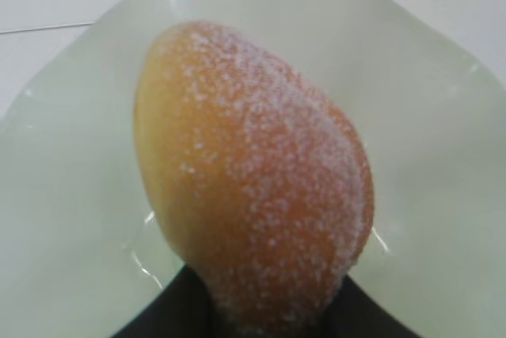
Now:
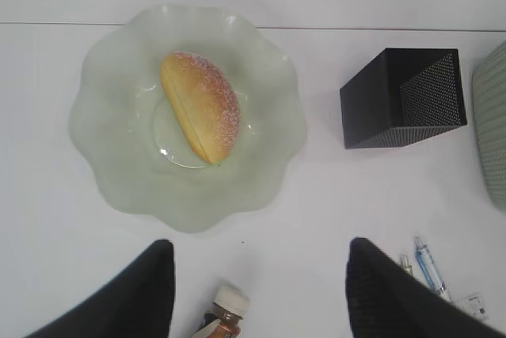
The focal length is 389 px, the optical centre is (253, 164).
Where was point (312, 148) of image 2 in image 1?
out of view
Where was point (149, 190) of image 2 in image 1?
out of view
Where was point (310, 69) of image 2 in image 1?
out of view
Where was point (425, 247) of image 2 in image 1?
out of view
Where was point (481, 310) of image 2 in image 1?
out of view
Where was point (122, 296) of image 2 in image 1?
on the gripper
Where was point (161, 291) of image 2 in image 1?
on the gripper
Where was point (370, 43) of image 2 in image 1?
out of view
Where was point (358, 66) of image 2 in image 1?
out of view
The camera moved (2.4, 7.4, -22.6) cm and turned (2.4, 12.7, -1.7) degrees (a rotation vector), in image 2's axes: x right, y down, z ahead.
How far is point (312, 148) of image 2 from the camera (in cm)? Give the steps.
Same point in image 1: out of view, so can't triangulate
Estimated depth ≈ 43.9 cm
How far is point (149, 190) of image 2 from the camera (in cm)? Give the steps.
Same point in image 1: out of view, so can't triangulate
Estimated depth ≈ 37.5 cm
